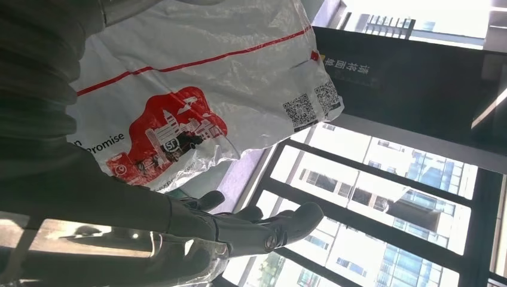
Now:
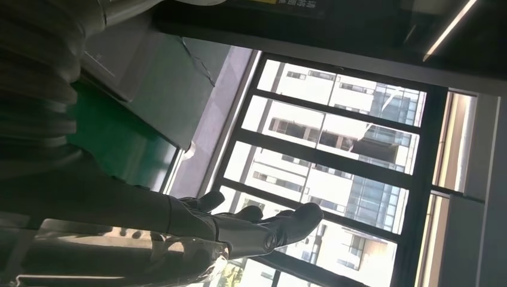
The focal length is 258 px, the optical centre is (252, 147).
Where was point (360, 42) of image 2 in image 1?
[424, 117]
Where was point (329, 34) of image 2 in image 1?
[383, 105]
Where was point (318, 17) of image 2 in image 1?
[370, 84]
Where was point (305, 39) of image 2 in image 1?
[353, 107]
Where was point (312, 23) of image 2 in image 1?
[363, 91]
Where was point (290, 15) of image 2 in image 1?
[337, 79]
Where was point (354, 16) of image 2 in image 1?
[416, 86]
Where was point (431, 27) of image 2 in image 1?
out of view
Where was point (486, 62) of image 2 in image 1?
out of view
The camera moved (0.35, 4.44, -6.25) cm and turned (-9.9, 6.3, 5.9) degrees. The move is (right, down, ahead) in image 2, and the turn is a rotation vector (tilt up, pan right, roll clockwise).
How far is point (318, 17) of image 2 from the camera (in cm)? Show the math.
In image 1: (370, 84)
Lens distortion: small
Without the rotation = (370, 84) rotated by (9.9, -6.3, -5.9) degrees = (334, 27)
Disparity in x = 334 - 318 = 16 px
Pixels from centre = 334 - 252 = 82 px
Depth = (focal length × move right - pixels from centre × move ahead) / disparity = (258 × 0.35 - 82 × (-6.25)) / 16 = (90.3 - (-512.5)) / 16 = 602.8 / 16 = 37.7 cm
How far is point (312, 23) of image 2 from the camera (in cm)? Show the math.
In image 1: (363, 91)
Lens distortion: small
Without the rotation = (363, 91) rotated by (9.9, -6.3, -5.9) degrees = (327, 35)
Disparity in x = 327 - 312 = 15 px
Pixels from centre = 327 - 252 = 75 px
Depth = (focal length × move right - pixels from centre × move ahead) / disparity = (258 × 0.35 - 75 × (-6.25)) / 15 = (90.3 - (-468.75)) / 15 = 559.05 / 15 = 37.3 cm
